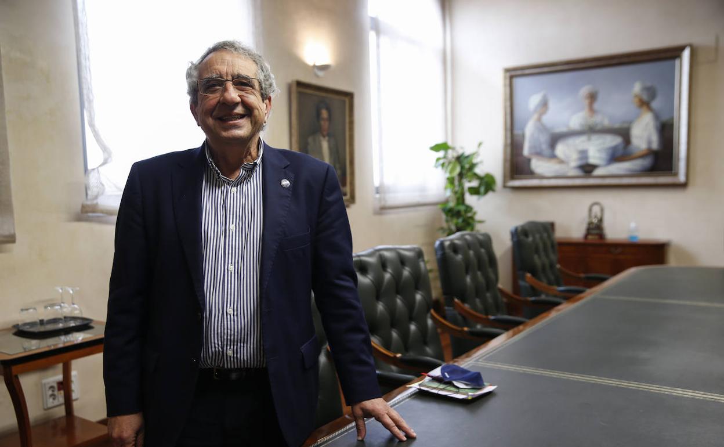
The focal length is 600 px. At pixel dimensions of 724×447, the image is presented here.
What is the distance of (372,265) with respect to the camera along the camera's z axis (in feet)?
8.27

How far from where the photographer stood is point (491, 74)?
6441 millimetres

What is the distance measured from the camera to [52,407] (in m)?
2.97

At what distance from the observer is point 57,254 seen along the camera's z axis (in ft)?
9.83

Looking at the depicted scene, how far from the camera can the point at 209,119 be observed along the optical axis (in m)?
1.45

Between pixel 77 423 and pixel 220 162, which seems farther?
pixel 77 423

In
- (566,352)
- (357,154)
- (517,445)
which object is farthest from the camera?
(357,154)

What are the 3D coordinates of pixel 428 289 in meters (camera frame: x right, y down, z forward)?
(0.30, 0.30, 2.74)

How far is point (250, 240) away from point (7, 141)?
1.95m

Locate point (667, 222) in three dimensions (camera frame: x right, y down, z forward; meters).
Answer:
(2.86, -0.01, 5.61)

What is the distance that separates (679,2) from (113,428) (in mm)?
5898

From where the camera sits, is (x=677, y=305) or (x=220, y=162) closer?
(x=220, y=162)

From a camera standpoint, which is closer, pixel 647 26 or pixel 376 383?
pixel 376 383

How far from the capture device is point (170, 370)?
140 centimetres

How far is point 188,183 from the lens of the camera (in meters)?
1.48

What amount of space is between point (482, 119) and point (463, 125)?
0.77ft

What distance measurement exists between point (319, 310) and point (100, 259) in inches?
82.6

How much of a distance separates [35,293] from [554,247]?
134 inches

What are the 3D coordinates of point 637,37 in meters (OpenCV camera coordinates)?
(2.60, -1.76, 5.65)

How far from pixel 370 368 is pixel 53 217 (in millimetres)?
2200

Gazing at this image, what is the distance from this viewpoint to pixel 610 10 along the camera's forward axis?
578 cm

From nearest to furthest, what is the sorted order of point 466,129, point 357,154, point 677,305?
point 677,305
point 357,154
point 466,129

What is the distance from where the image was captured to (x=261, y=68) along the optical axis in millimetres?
1518
